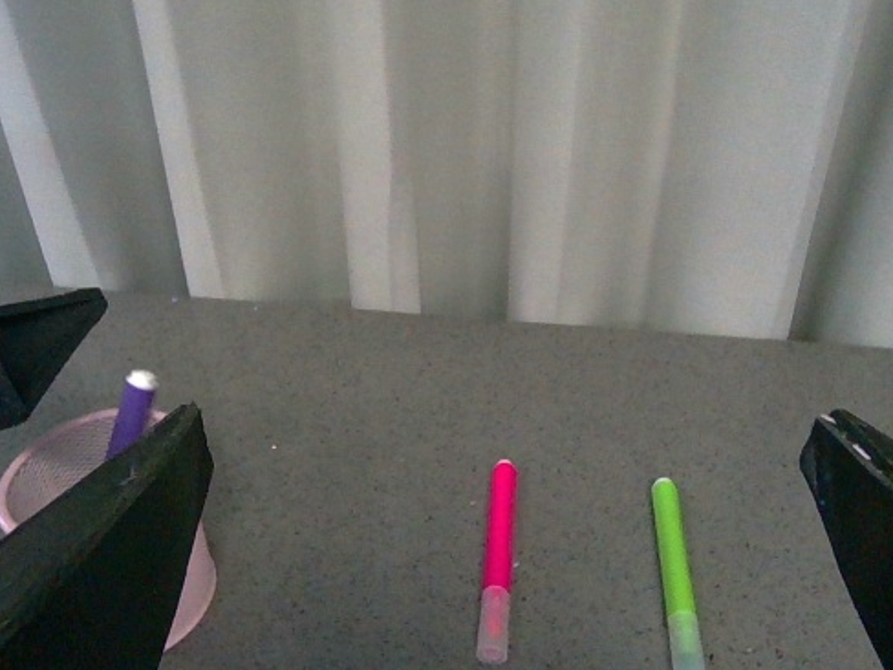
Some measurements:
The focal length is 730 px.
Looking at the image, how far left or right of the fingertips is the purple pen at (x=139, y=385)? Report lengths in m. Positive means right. -0.150
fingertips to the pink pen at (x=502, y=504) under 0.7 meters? Yes
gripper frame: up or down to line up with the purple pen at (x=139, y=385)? down
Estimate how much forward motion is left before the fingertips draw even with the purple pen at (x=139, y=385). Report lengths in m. 0.196
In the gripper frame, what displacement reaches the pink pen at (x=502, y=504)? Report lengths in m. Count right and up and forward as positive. (0.031, -0.275, 0.234)
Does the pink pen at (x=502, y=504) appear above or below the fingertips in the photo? Below
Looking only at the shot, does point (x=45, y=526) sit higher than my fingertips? No
